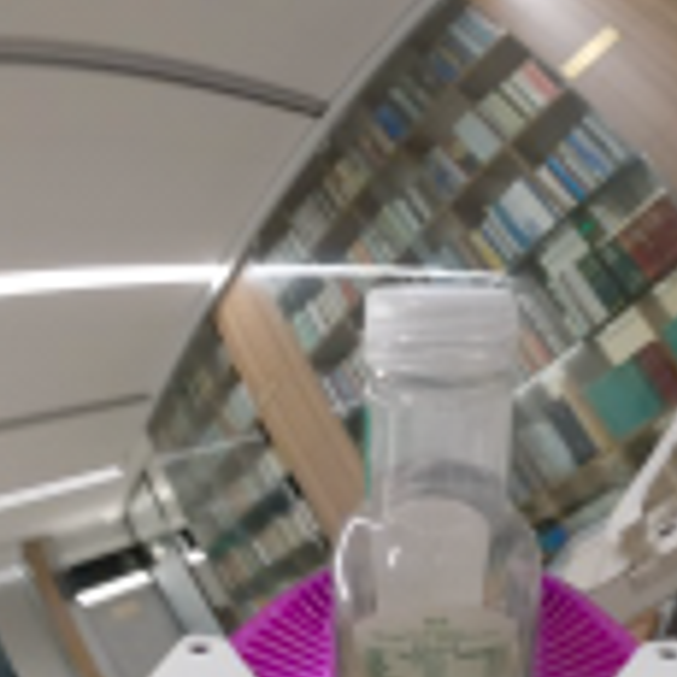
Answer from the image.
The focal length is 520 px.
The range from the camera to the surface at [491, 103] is 2.34 m.
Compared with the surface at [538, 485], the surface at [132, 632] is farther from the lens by 3.85 m.
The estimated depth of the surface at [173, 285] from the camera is 3.81 m.
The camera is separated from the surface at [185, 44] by 2.19 m.
